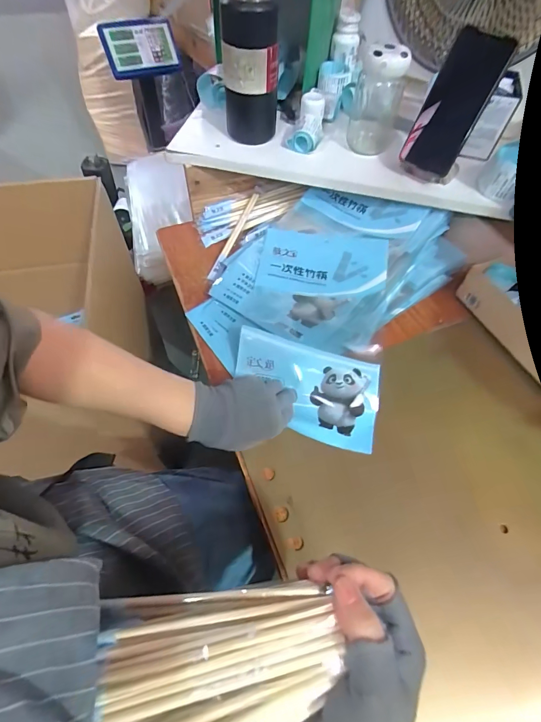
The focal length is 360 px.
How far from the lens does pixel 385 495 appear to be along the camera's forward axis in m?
0.618

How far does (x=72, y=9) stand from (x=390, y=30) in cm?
122.0

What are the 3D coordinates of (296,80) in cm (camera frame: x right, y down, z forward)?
(4.9, -51.9, 65.8)

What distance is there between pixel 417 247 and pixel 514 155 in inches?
6.53

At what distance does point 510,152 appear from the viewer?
0.500 metres

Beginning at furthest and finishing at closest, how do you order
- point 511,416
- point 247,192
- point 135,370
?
point 247,192
point 511,416
point 135,370

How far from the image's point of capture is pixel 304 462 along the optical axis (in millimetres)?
654

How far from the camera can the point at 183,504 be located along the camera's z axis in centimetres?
42.6

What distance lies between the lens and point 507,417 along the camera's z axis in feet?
1.852

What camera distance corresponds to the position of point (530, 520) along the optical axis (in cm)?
54.4

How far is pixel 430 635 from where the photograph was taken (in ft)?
1.662

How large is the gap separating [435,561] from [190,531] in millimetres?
400

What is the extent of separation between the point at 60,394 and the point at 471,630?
0.607m

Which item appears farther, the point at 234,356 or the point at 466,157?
the point at 466,157

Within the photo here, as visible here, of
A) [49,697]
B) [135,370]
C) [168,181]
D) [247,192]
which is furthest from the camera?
[168,181]

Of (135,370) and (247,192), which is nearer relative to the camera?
(135,370)

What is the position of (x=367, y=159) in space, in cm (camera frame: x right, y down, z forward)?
(15.7, -32.5, 57.5)

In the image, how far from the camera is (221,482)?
46.1cm

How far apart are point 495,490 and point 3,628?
64.0 cm

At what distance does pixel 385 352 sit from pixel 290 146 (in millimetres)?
368

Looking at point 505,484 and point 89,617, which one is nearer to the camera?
point 89,617

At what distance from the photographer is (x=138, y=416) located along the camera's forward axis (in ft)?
1.172

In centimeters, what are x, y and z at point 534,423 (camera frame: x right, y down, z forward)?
(41.3, 9.8, 55.5)
